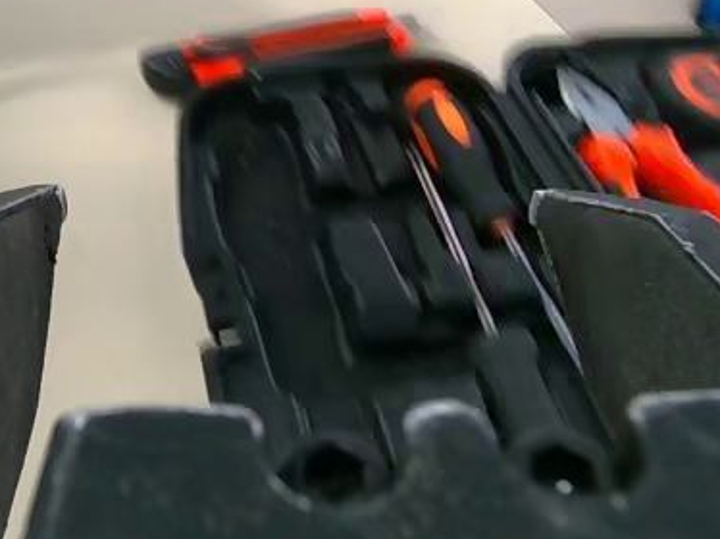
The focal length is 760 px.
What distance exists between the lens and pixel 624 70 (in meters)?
0.369

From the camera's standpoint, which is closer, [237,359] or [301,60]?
[237,359]

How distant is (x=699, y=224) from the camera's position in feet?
0.264

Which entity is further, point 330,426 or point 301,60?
point 301,60

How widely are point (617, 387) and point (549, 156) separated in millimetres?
244

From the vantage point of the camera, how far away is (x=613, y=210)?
8.9 cm

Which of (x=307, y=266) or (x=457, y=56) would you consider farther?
(x=457, y=56)

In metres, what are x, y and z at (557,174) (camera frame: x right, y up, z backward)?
(0.078, 0.039, -0.313)

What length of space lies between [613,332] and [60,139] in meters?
0.284

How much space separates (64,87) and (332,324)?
180 mm

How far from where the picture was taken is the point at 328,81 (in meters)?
0.339

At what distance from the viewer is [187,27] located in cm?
37.6

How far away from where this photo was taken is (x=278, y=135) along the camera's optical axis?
1.079 ft

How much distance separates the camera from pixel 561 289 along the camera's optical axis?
4.06 inches

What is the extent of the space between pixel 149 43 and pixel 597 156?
218mm

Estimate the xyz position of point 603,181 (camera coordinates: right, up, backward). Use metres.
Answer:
(0.095, 0.035, -0.313)

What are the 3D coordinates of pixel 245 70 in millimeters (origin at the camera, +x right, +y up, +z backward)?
(-53, 94, -346)

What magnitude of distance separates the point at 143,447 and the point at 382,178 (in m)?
0.263

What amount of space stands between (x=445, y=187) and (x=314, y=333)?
87mm

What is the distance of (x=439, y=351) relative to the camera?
264mm

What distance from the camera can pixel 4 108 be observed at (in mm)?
328
